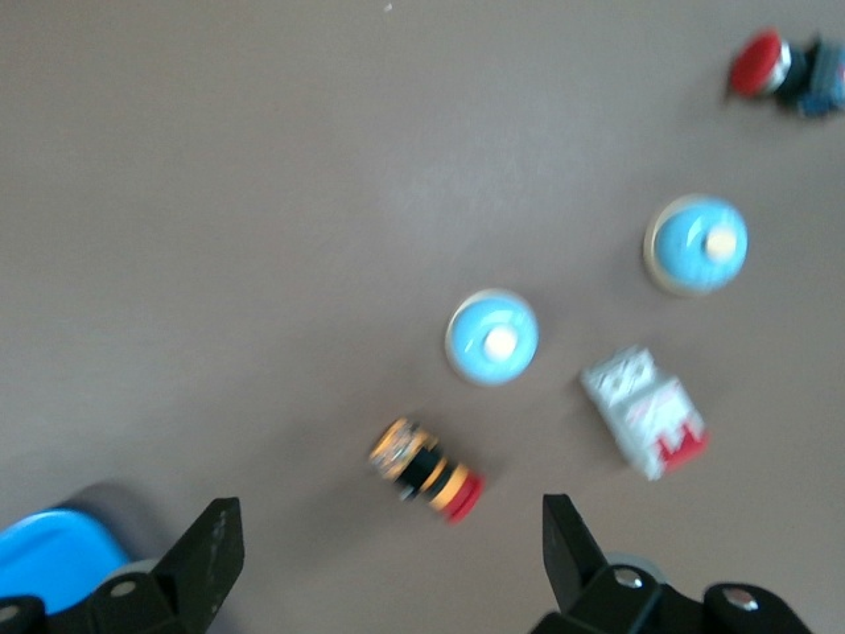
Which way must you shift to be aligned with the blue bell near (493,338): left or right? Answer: Right.
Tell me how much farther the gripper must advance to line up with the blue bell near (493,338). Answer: 0.171 meters.
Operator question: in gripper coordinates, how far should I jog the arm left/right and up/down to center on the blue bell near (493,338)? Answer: 0.056 meters right, then 0.027 meters up.
